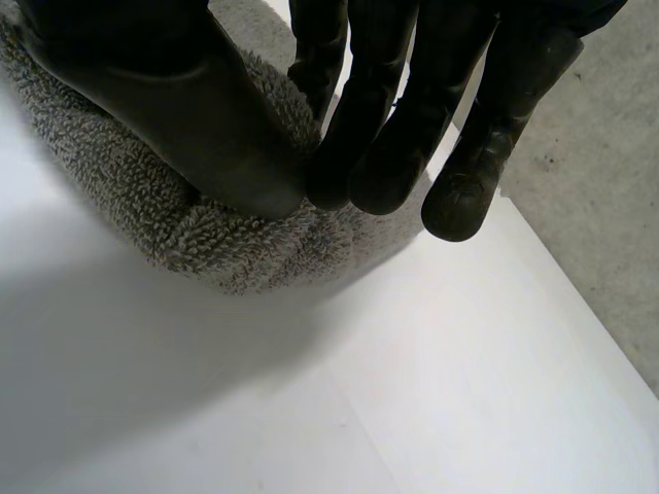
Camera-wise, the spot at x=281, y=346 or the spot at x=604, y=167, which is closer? The spot at x=281, y=346
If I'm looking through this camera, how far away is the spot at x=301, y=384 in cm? 16.0 cm
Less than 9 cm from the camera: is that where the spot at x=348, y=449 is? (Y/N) N
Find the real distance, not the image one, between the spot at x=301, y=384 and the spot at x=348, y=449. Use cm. 3.1 cm
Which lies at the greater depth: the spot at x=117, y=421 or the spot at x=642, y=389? The spot at x=642, y=389
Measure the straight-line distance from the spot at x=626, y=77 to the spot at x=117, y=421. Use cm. 66.4 cm
